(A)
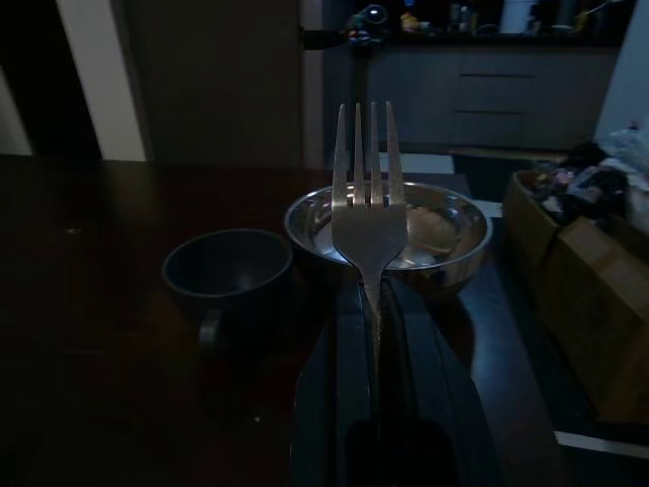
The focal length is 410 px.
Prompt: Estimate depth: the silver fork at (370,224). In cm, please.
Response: 12.5

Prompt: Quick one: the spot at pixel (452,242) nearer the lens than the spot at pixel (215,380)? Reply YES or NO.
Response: NO

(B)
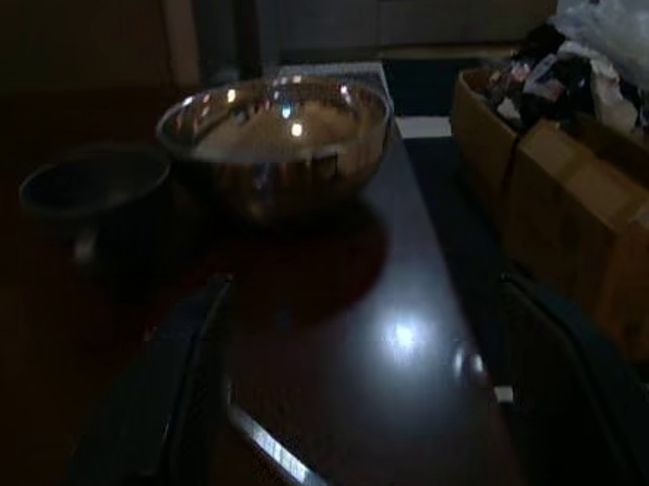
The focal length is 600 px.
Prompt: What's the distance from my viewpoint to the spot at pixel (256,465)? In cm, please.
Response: 24.9

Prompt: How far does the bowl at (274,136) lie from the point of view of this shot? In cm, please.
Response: 46.4

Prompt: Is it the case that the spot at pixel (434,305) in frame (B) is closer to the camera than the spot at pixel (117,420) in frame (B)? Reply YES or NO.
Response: NO

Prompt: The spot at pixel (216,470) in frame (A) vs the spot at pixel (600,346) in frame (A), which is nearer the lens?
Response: spot at pixel (216,470) in frame (A)

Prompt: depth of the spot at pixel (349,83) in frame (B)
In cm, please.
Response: 46.8

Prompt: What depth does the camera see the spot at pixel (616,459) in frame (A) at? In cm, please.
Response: 88.1

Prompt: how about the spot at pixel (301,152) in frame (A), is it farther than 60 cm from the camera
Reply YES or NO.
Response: YES

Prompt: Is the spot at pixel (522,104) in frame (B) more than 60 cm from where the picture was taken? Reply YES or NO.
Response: YES

